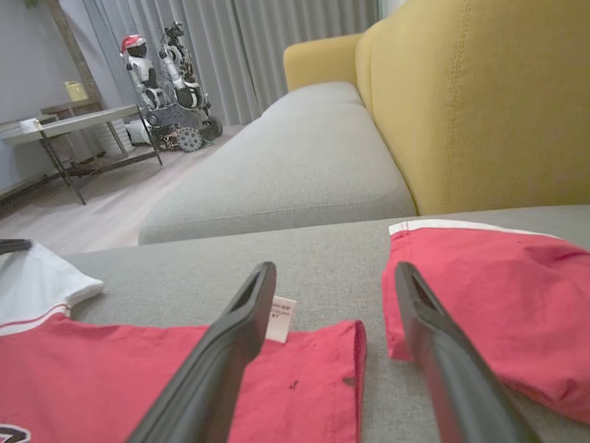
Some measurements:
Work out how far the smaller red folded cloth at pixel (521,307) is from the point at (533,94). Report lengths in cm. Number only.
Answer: 35.9
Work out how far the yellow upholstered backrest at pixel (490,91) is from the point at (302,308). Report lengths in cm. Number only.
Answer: 38.0
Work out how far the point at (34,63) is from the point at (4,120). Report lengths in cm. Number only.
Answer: 63.8
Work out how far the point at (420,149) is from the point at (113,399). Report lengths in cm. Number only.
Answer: 53.8
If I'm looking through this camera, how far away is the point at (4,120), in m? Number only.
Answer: 2.439
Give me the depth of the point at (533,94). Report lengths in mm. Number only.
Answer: 376
